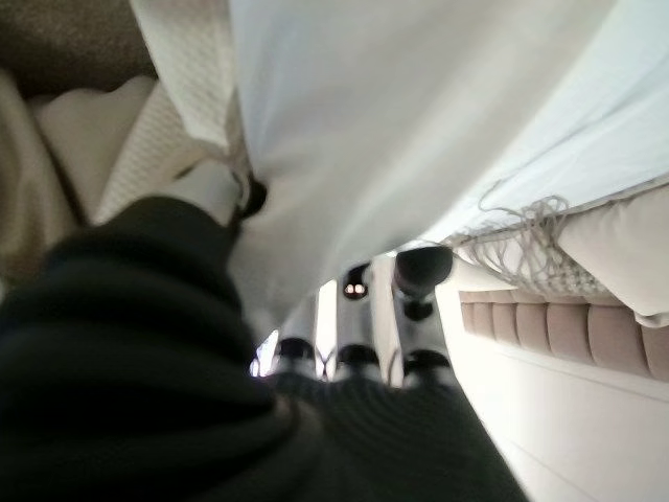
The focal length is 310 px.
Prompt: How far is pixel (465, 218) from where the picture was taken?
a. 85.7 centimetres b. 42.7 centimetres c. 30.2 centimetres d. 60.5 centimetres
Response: a.

